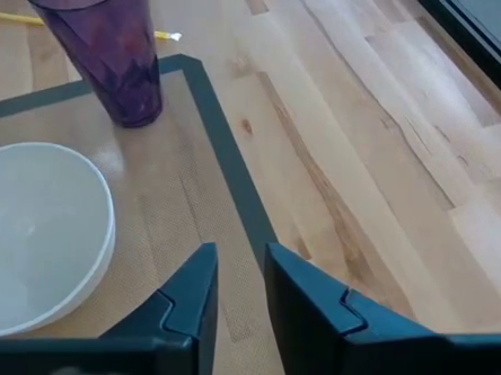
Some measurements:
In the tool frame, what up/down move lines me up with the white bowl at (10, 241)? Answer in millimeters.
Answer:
90 millimeters down
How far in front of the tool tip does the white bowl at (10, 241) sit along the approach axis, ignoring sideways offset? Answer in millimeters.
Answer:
190 millimeters
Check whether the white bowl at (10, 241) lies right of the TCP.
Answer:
no
